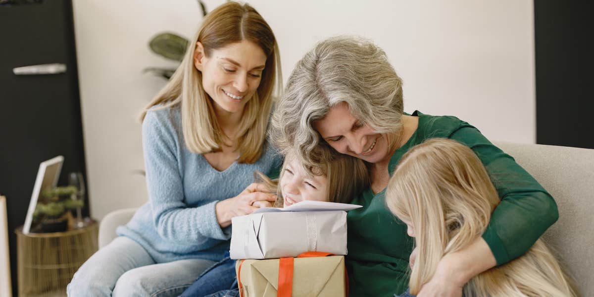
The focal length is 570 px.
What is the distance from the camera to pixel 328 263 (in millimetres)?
1456

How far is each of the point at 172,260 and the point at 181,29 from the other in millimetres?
2493

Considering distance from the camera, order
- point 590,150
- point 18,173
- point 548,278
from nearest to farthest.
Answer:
point 548,278
point 590,150
point 18,173

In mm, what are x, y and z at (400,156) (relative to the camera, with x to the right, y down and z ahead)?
(289, 23, 1595)

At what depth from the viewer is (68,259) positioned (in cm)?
354

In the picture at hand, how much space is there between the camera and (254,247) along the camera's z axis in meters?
1.51

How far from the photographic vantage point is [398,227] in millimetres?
1597

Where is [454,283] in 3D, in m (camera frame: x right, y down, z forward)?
(0.35, 0.30, 1.25)

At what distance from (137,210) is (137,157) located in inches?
77.8

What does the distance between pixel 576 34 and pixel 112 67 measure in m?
3.04

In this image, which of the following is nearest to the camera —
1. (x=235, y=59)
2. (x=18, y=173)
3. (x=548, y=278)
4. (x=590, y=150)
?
(x=548, y=278)

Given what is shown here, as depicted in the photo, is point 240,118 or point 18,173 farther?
point 18,173

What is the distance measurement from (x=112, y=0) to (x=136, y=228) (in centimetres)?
249

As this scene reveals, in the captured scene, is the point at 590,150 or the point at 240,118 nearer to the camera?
the point at 590,150

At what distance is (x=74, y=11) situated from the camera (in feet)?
13.3

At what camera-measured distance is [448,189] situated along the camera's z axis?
52.6 inches

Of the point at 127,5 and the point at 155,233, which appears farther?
the point at 127,5

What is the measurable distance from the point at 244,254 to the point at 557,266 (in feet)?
2.53

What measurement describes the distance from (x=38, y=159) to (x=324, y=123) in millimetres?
2844

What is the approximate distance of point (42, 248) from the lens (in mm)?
3451

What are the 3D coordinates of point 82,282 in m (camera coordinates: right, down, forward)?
(-0.67, 0.42, 1.79)

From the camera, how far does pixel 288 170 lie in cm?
176

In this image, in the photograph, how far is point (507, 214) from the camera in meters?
1.28
